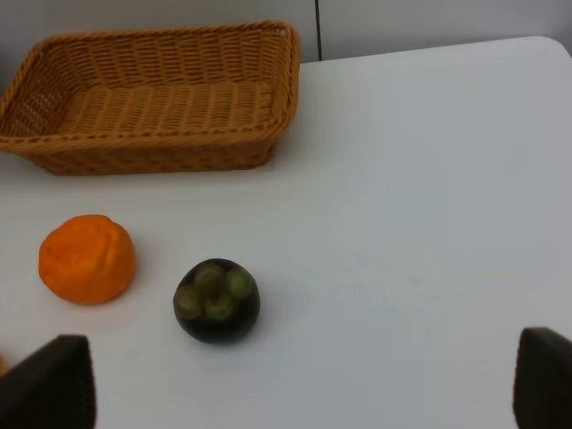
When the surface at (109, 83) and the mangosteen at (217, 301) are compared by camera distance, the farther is the surface at (109, 83).
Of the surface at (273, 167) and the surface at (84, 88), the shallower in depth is the surface at (273, 167).
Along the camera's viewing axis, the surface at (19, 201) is 20.9 inches out.
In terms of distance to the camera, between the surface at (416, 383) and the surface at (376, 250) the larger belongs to the surface at (376, 250).
